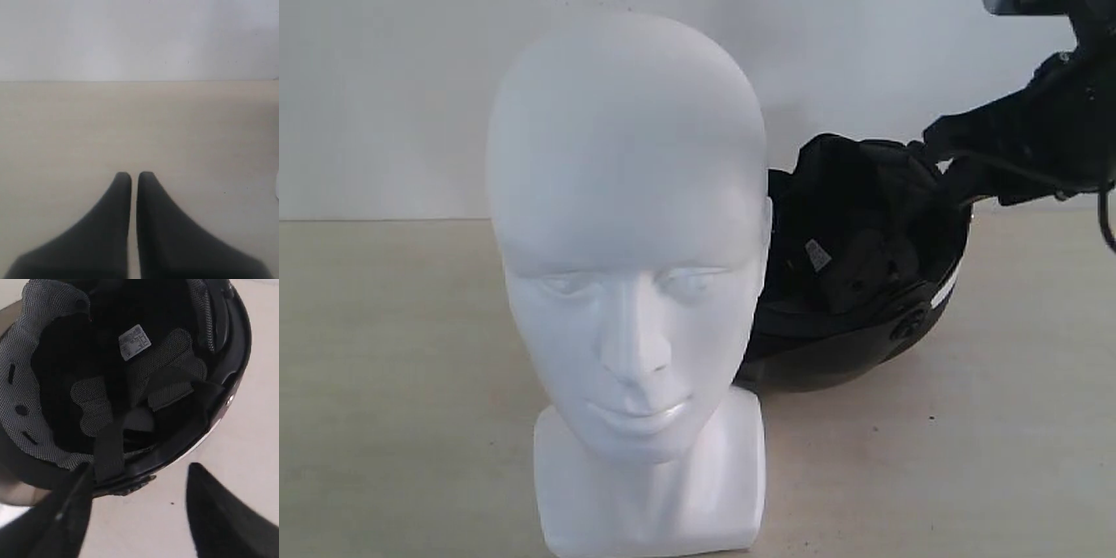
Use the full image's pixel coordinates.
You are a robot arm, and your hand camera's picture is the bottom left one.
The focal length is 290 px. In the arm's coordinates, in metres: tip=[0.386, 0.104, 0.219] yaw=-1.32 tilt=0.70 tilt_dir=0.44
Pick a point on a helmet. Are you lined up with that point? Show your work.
Helmet: pixel (115, 377)
Going straight down, the gripper lands at: (168, 496)
Gap right in the image ≈ -0.061 m
Gap up in the image ≈ 0.136 m
Image right, in the arm's axes = (cos(yaw), sin(yaw)) = (cos(-1.32), sin(-1.32)) = (0.248, -0.969)
Image up, in the arm's axes = (-sin(yaw), cos(yaw)) = (0.969, 0.248)
Move = gap right · image right + gap up · image up = -0.061 · (0.248, -0.969) + 0.136 · (0.969, 0.248) = (0.117, 0.093) m
Goal = tip + move = (0.386, 0.104) + (0.117, 0.093) = (0.503, 0.197) m
Distance to move = √(0.117² + 0.093²) = 0.149 m
Lined up (within 0.02 m)? 0.149 ≥ 0.02, so no
